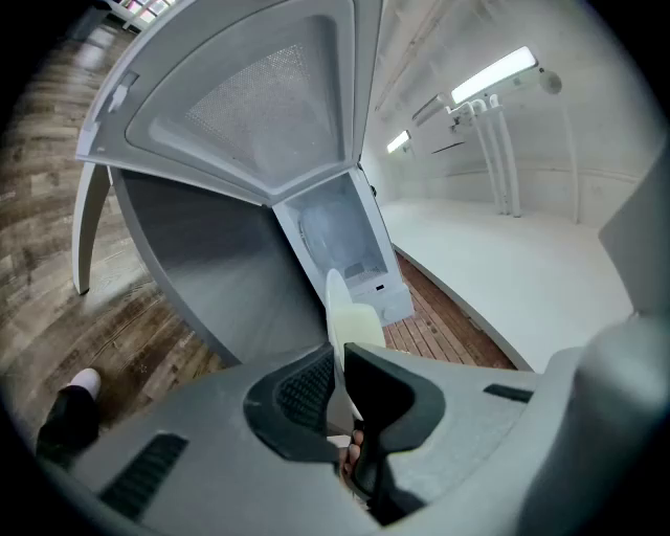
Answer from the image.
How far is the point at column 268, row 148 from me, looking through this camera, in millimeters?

180 mm

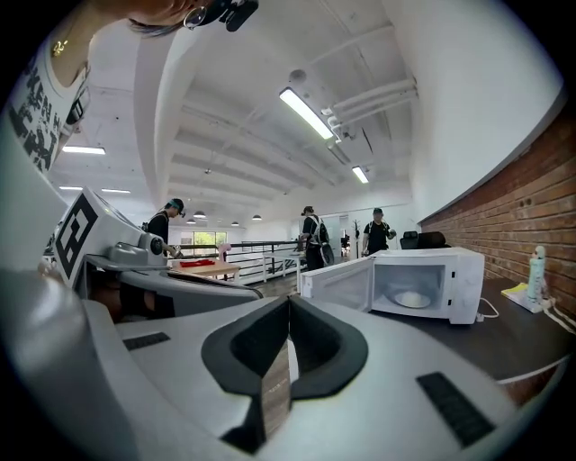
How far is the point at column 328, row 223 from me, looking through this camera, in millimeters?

5281 mm

